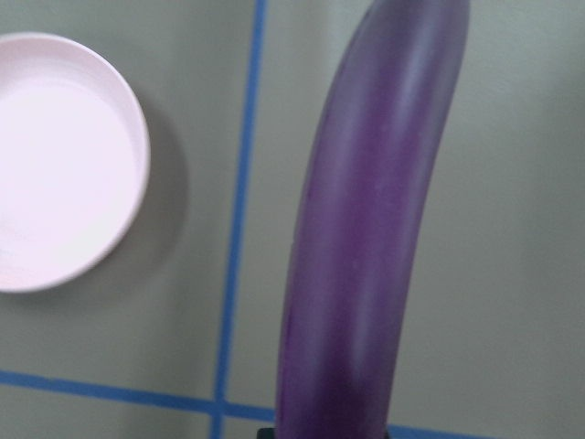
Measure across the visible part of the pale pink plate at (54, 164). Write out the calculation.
True span ≈ 18.5 cm
Edges: (74, 42), (74, 277)
Span in the image = 277 - 42 = 235 px
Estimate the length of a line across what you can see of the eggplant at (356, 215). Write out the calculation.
True span ≈ 2.5 cm
Edges: (300, 205), (419, 228)
Span in the image = √((419 - 300)² + (228 - 205)²) = 121 px
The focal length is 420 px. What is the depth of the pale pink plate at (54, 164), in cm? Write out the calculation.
Distance = focal length · true span / span in the image = 420 · 18.5 / 235 = 33.1 cm
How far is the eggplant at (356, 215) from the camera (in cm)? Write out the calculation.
Distance = focal length · true span / span in the image = 420 · 2.5 / 121 = 8.7 cm
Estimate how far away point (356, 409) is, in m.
0.087
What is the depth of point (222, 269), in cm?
33.8
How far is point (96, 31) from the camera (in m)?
0.368
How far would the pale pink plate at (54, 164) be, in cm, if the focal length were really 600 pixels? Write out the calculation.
Distance = focal length · true span / span in the image = 600 · 18.5 / 235 = 47.2 cm
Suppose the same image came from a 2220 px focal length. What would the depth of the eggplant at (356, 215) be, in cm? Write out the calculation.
Distance = focal length · true span / span in the image = 2220 · 2.5 / 121 = 45.9 cm
